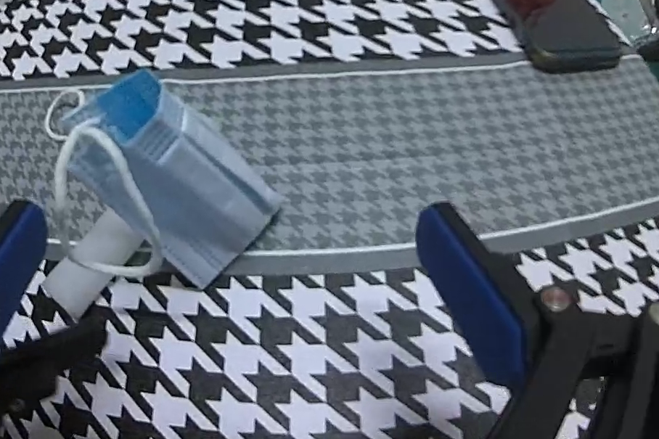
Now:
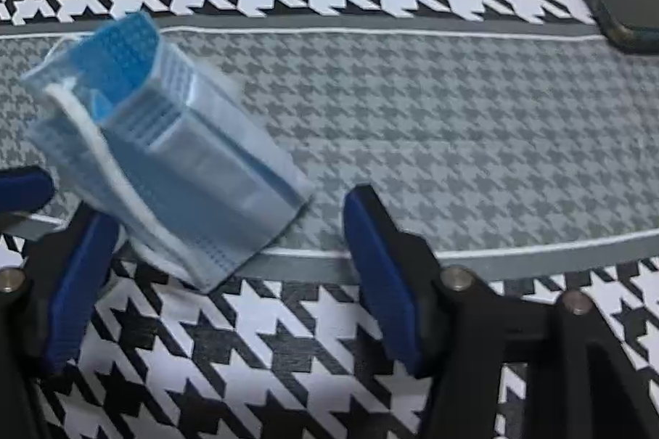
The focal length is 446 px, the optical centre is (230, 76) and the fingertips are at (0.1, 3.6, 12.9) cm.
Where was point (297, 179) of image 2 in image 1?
[269, 195]
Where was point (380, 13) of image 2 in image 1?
[331, 59]
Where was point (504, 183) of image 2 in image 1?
[439, 188]
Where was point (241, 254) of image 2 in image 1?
[227, 256]
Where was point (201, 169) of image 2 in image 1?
[193, 182]
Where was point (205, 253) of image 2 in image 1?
[199, 256]
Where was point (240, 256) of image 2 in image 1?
[227, 257]
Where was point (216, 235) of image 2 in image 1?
[207, 237]
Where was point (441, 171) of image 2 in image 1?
[385, 183]
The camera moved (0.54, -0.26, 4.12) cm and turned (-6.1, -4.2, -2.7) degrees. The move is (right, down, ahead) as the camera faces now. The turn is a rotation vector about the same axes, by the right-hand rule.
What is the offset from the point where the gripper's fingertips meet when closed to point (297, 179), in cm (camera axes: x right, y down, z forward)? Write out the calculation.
In image 1: (269, 195)
Lens distortion: small
Without the rotation = (269, 195) rotated by (6.1, 4.2, 2.7) degrees = (296, 149)
Disparity in y = 149 − 179 = -30 px
Pixels from centre = 149 − 76 = 73 px
Depth = (focal length × move down − pixels from centre × move ahead) ÷ disparity = (446 × (-0.26) − 73 × 4.12) ÷ (-30) = (-115.96 − 300.76) ÷ (-30) = -416.72 ÷ (-30) = 13.9 cm
Right of the camera = (x − centre x) × depth ÷ focal length = (297 − 230) × 13.9 ÷ 446 = 2.1 cm
Down from the camera = (y − centre y) × depth ÷ focal length = (179 − 76) × 13.9 ÷ 446 = 3.2 cm
From the fingertips = (right, down, depth) − fingertips = (2.1, 3.2, 13.9) − (0.1, 3.6, 12.9) = (2.0, -0.4, 1.0) cm
Between the fingers? maybe
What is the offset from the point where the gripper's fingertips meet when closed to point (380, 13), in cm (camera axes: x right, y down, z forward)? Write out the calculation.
In image 1: (331, 59)
Lens distortion: too large to triangulate
Depth ≈ 20.3 cm
Right of the camera ≈ 7.2 cm
Down from the camera ≈ -3.0 cm
From the fingertips = (right, down, depth) − fingertips = (7.2, -3.0, 20.3) − (0.1, 3.6, 12.9) = (7.1, -6.6, 7.4) cm
Between the fingers? no
